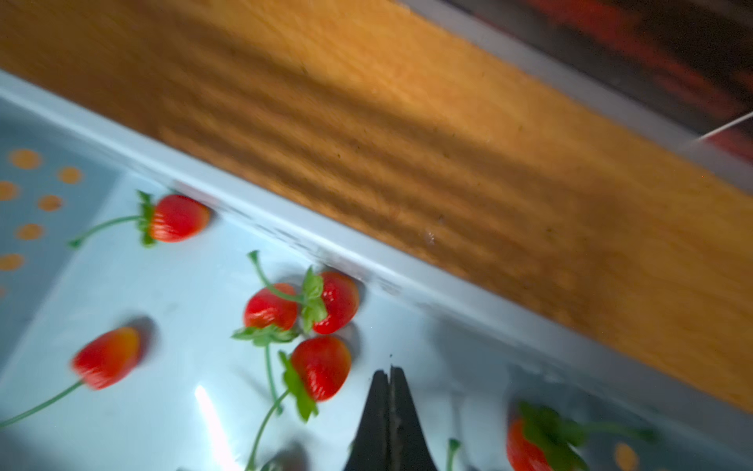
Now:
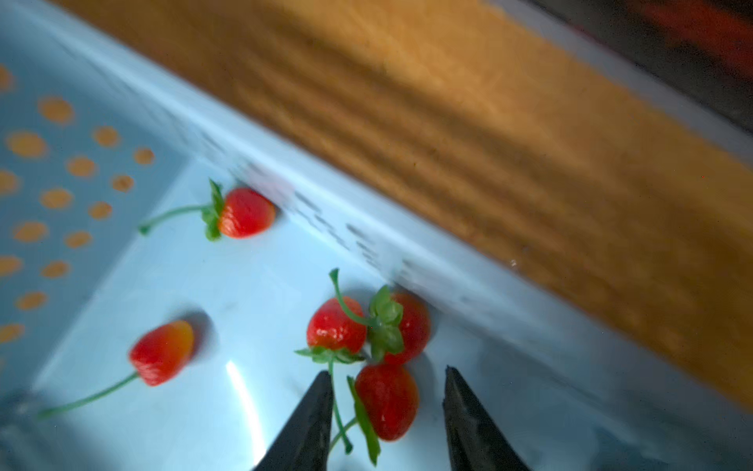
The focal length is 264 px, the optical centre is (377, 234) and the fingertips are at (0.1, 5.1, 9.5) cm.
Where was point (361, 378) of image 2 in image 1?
[296, 353]
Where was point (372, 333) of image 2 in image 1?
[303, 309]
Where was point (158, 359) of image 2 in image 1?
[101, 364]
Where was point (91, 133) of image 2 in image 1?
[7, 158]
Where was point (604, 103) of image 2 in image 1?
[502, 83]
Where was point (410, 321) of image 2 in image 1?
[335, 292]
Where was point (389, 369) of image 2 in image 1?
[319, 338]
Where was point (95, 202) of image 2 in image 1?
[22, 224]
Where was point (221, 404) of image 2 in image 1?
[171, 399]
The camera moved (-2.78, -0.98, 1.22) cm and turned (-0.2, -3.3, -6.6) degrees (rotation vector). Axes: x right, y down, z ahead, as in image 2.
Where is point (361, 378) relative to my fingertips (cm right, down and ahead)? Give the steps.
In image 1: (296, 353)
Lens distortion: small
Without the rotation = (296, 353) rotated by (0.2, 3.3, 6.6) degrees = (300, 341)
Parallax in x = 300 − 361 = -61 px
Pixels from centre = 300 − 377 = -77 px
Depth = (focal length × move right − pixels from centre × move ahead) ÷ parallax = (264 × (-2.78) − (-77) × 1.22) ÷ (-61) = (-733.92 − (-93.94)) ÷ (-61) = -639.98 ÷ (-61) = 10.5 cm
Right of the camera ≈ -0.6 cm
Down from the camera ≈ 5.4 cm
From the fingertips = (right, down, depth) − fingertips = (-0.6, 5.4, 10.5) − (0.1, 5.1, 9.5) = (-0.7, 0.3, 1.0) cm
Between the fingers? maybe
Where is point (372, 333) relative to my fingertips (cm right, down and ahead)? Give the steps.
In image 1: (303, 309)
Lens distortion: small
Without the rotation = (303, 309) rotated by (0.2, 3.3, 6.6) degrees = (311, 299)
Parallax in x = 311 − 372 = -61 px
Pixels from centre = 311 − 377 = -66 px
Depth = (focal length × move right − pixels from centre × move ahead) ÷ parallax = (264 × (-2.78) − (-66) × 1.22) ÷ (-61) = (-733.92 − (-80.52)) ÷ (-61) = -653.4 ÷ (-61) = 10.7 cm
Right of the camera ≈ -0.2 cm
Down from the camera ≈ 3.7 cm
From the fingertips = (right, down, depth) − fingertips = (-0.2, 3.7, 10.7) − (0.1, 5.1, 9.5) = (-0.3, -1.4, 1.2) cm
Between the fingers? no
